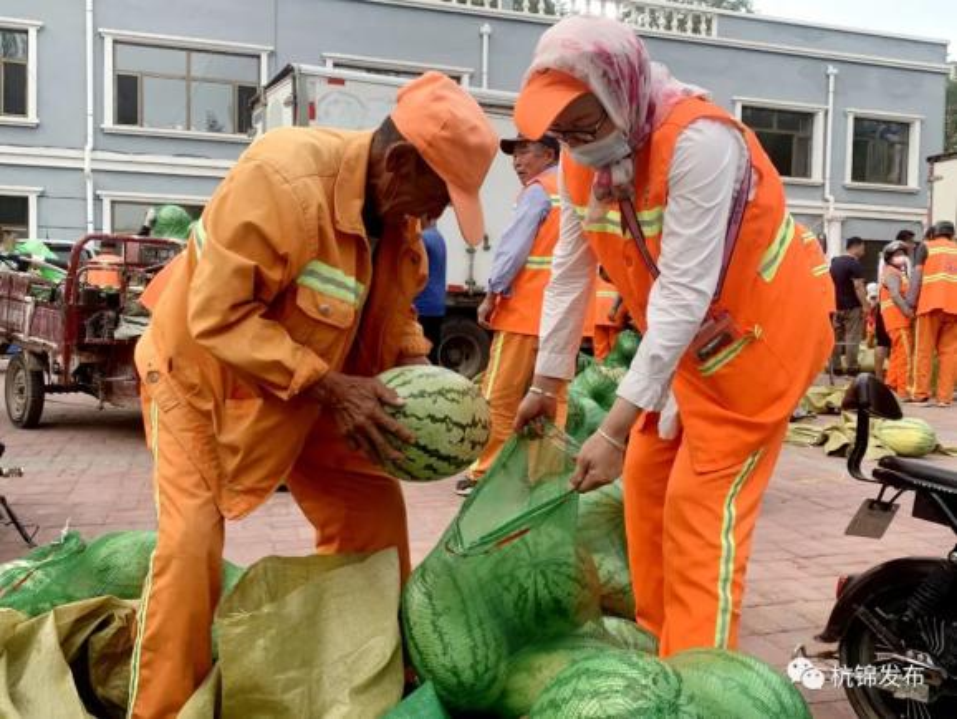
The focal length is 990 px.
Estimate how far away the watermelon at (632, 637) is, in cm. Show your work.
Edge pixels: (602, 624), (657, 643)
Actual size ~ 16.6 cm
Size in pixels = sqrt((657 - 602)**2 + (643 - 624)**2) = 58 px
Depth = focal length * actual size / size in pixels = 990 * 16.6 / 58 = 283.3 cm
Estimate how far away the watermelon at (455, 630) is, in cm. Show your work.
Edge pixels: (441, 549), (459, 711)
Actual size ~ 39.5 cm
Size in pixels = sqrt((459 - 441)**2 + (711 - 549)**2) = 163 px
Depth = focal length * actual size / size in pixels = 990 * 39.5 / 163 = 239.9 cm
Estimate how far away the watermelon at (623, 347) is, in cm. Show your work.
Edge pixels: (634, 330), (614, 367)
Actual size ~ 23.6 cm
Size in pixels = sqrt((634 - 614)**2 + (367 - 330)**2) = 42 px
Depth = focal length * actual size / size in pixels = 990 * 23.6 / 42 = 556.3 cm
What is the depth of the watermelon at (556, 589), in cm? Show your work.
Edge pixels: (509, 616), (593, 562)
Actual size ~ 25.6 cm
Size in pixels = sqrt((593 - 509)**2 + (616 - 562)**2) = 100 px
Depth = focal length * actual size / size in pixels = 990 * 25.6 / 100 = 253.4 cm
